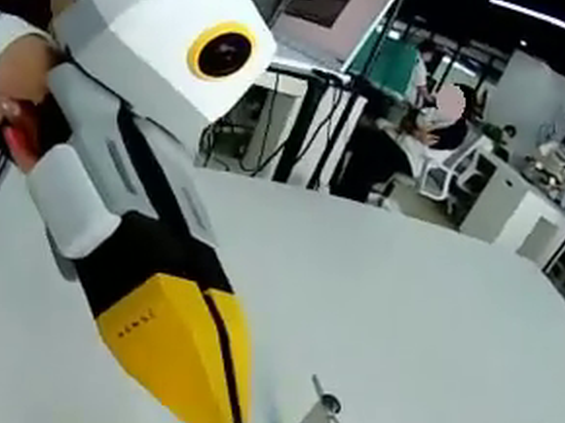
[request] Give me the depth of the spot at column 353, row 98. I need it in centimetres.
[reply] 188.0
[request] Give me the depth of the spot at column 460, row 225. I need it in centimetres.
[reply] 353.9
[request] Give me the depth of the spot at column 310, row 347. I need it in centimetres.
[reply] 33.7
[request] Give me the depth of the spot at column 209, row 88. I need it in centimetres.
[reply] 16.3
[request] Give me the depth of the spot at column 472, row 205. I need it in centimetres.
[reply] 349.2
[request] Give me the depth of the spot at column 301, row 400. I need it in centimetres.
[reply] 28.2
